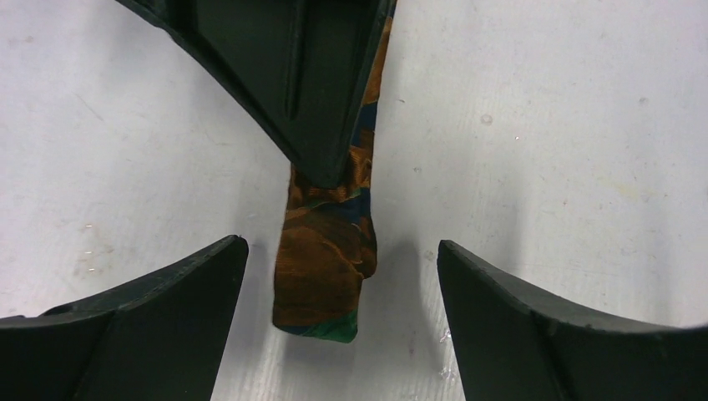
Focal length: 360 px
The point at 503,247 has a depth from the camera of 7.0 inches.
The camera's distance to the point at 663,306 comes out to 6.8 inches.
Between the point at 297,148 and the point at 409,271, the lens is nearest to the point at 297,148.
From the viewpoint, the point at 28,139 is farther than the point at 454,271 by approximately 2.3 inches.
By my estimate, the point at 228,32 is 4.2 inches from the camera.
